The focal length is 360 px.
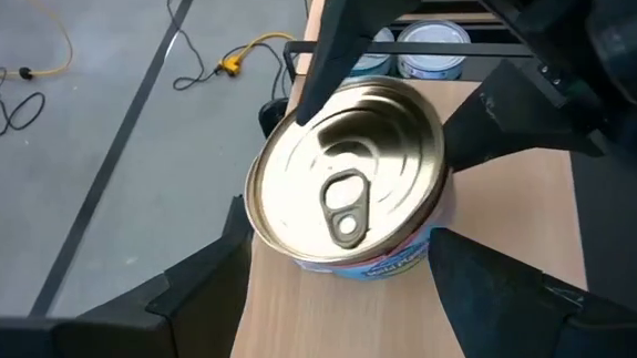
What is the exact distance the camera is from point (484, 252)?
0.284ft

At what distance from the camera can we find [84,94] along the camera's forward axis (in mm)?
1765

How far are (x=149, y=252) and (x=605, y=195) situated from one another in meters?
1.38

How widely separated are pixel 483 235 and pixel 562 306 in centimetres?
17.1

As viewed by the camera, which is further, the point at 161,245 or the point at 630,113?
the point at 161,245

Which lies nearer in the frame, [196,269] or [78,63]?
[196,269]

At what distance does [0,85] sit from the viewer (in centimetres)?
187.8

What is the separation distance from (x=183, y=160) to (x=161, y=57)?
662mm

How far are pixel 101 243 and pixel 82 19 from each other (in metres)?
1.45

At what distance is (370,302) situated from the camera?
0.693 ft

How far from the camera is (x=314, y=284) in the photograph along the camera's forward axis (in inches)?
8.63

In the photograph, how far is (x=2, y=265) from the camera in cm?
139.8

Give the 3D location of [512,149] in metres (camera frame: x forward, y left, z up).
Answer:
(0.162, -0.086, 0.013)

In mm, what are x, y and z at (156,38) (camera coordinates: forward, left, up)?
(1877, 862, 749)

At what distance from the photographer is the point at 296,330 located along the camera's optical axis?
0.685 feet

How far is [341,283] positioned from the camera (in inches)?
8.58

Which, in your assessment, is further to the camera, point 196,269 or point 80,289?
point 80,289
